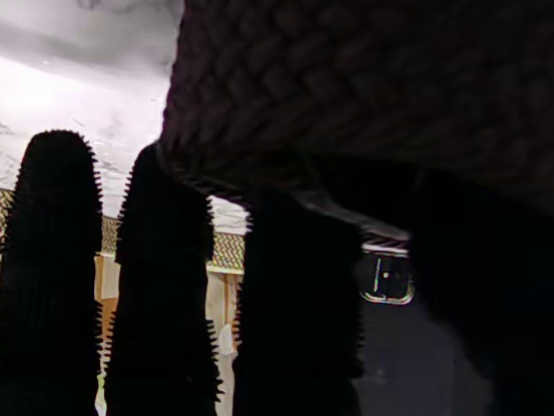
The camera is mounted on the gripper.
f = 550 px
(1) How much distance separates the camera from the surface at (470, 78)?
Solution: 7.0 cm
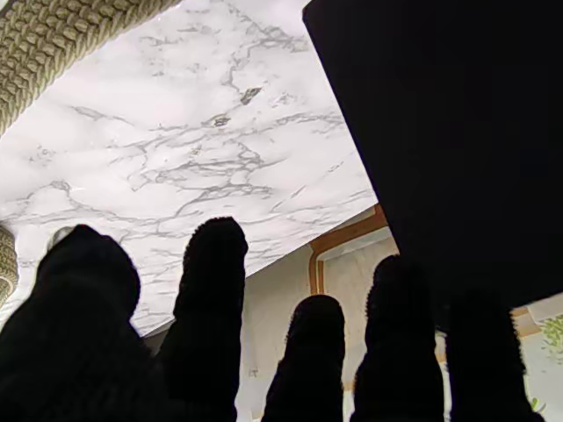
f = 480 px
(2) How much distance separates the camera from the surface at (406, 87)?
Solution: 17.6 cm
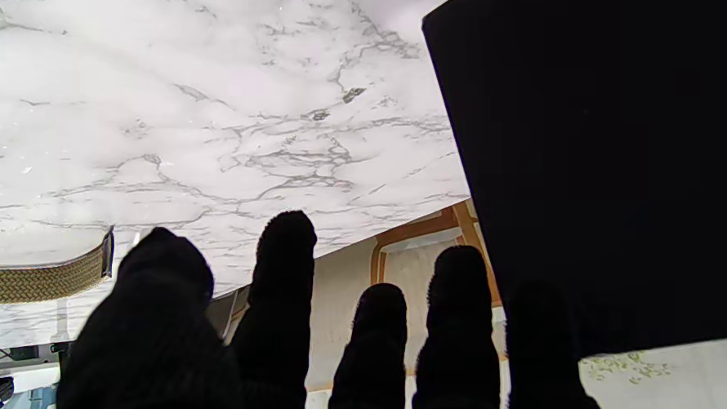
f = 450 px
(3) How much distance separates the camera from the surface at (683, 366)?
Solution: 44.2 cm
